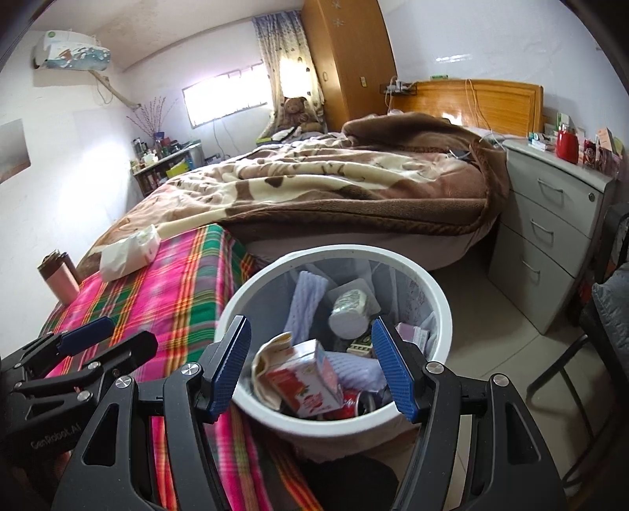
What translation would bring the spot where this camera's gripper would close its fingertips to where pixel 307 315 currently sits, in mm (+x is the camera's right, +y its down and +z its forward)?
(-2, 32, 173)

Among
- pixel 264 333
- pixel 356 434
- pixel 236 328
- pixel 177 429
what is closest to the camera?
pixel 177 429

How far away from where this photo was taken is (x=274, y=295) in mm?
314

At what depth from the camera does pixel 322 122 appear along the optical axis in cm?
233.3

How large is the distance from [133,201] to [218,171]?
1412 mm

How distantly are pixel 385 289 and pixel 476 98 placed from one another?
51.00 inches

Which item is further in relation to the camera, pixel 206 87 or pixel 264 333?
pixel 206 87

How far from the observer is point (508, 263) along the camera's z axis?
668 mm

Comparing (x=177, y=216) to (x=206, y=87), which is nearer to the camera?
(x=177, y=216)

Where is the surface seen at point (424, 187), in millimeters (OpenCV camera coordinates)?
(329, -209, 610)

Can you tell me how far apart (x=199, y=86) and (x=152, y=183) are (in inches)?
47.37

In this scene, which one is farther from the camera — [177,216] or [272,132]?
[272,132]

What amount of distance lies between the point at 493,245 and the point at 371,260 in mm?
774

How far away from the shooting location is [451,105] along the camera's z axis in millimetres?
1046

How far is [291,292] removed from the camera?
1.079 ft

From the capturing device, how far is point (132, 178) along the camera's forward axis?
1.914 metres

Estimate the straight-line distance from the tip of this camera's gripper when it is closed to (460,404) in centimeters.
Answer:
8.8

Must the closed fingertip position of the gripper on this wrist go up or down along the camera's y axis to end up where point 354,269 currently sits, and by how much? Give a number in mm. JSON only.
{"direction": "up", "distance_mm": 25}

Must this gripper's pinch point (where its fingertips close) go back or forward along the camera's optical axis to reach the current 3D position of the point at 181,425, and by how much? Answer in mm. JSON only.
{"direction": "back", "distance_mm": 79}

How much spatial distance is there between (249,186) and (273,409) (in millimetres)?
761

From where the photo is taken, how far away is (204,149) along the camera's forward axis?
7.725 feet

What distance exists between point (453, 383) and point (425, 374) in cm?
1.1

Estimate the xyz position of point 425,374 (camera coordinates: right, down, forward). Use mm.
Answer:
(42, 40, 73)

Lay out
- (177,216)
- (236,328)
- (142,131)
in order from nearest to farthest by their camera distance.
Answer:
(236,328), (177,216), (142,131)

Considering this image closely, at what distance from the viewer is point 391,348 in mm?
92

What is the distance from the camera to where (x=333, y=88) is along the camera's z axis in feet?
5.850

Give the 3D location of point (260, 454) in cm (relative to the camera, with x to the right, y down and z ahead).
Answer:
(-4.1, 16.6, 15.7)
